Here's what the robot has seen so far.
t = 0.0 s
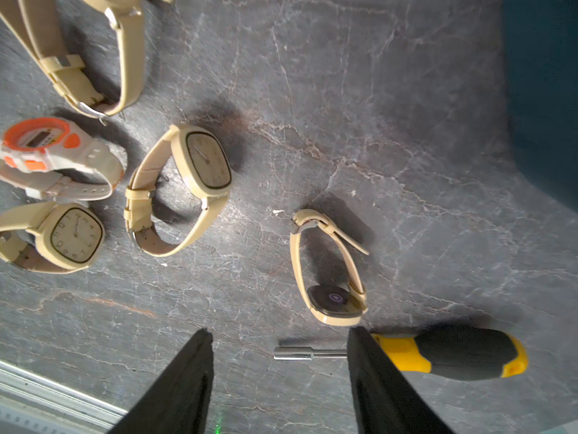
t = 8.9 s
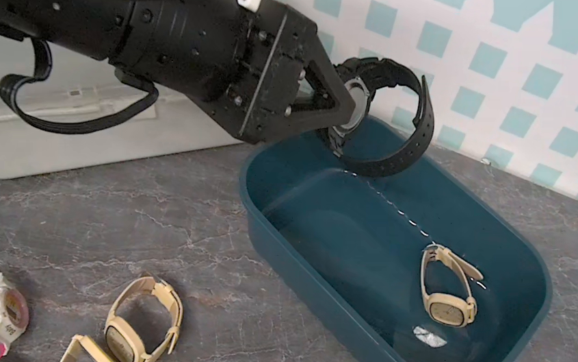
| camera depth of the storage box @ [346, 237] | 420mm |
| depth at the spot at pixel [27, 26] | 221mm |
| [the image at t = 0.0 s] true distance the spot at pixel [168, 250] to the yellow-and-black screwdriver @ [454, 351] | 206mm |
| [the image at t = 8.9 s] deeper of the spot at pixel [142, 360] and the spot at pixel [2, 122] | the spot at pixel [2, 122] |
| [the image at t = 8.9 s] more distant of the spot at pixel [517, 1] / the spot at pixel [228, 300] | the spot at pixel [517, 1] |
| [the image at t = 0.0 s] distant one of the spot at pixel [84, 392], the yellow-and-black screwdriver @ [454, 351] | the spot at pixel [84, 392] |
